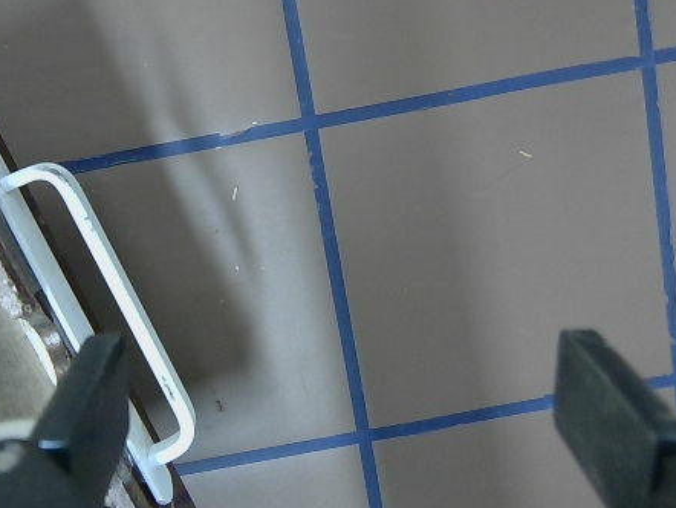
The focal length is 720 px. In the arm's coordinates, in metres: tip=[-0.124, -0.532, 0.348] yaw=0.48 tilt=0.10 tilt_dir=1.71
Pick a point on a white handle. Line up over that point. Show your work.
White handle: pixel (152, 456)
Spot straight below the gripper: (301, 173)
Offset right in the image ≈ -0.084 m
Offset up in the image ≈ -0.130 m
Image right, in the arm's axes = (cos(yaw), sin(yaw)) = (cos(0.48), sin(0.48)) = (0.887, 0.462)
Image up, in the arm's axes = (-sin(yaw), cos(yaw)) = (-0.462, 0.887)
Move = offset right × image right + offset up × image up = -0.084 × (0.887, 0.462) + (-0.130) × (-0.462, 0.887) = (-0.014, -0.154) m
Goal = tip + move = (-0.124, -0.532) + (-0.014, -0.154) = (-0.138, -0.686) m
Distance to move = √((-0.014)² + (-0.154)²) = 0.155 m
Lined up to begin with (within 0.02 m)? 0.155 ≥ 0.02, so no
